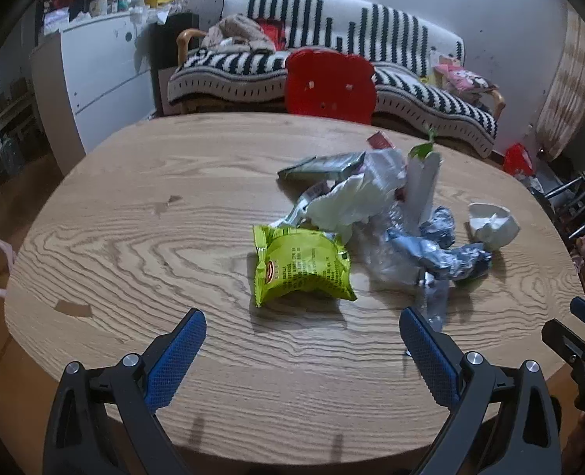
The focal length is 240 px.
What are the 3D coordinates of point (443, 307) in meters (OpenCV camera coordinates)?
(0.137, 0.063, 0.180)

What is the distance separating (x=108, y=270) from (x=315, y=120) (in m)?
0.451

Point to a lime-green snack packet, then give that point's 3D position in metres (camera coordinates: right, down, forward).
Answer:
(302,265), at (0.008, 0.021, 0.182)

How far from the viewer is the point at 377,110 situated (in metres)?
0.884

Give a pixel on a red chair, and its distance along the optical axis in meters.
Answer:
(331, 85), 0.670 meters

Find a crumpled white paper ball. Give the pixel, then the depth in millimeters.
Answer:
[492,223], 236 millimeters

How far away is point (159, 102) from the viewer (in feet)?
4.388

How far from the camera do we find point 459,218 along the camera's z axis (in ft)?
0.999

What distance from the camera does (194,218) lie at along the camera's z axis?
0.847ft

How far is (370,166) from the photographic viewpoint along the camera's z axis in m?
0.207

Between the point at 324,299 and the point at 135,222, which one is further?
the point at 135,222

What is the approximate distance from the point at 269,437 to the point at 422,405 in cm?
13.1

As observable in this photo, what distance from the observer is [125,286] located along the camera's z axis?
19.5 centimetres

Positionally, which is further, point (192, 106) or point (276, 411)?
point (192, 106)

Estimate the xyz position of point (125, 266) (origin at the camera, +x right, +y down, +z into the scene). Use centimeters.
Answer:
(-17.8, 2.9, 20.9)

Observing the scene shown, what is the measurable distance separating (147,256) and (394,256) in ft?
0.810

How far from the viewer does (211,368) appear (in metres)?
0.161

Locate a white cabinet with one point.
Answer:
(101,68)

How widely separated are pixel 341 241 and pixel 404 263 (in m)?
0.069

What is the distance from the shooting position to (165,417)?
127 millimetres

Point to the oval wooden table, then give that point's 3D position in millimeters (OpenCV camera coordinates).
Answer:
(144, 239), at (-168, 1, 233)

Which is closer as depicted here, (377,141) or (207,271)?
(207,271)
